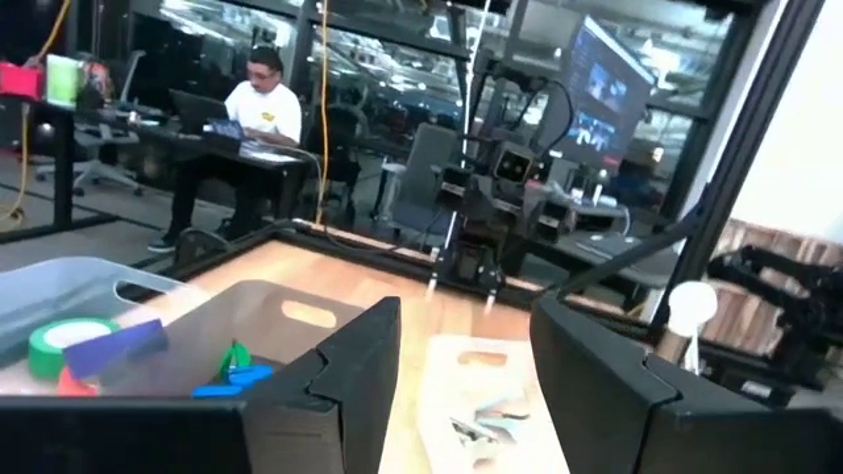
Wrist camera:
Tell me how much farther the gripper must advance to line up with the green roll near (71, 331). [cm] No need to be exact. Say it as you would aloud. Twenty-three centimetres
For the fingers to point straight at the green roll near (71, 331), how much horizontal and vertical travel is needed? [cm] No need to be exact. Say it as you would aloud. Left thirty-three centimetres / down fifteen centimetres
